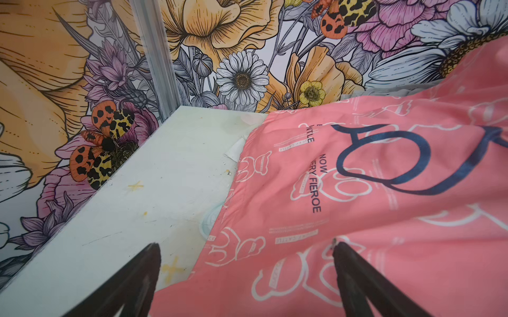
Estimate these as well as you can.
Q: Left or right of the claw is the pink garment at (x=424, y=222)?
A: right
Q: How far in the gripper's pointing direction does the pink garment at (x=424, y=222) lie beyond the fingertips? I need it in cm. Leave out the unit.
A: 1.0
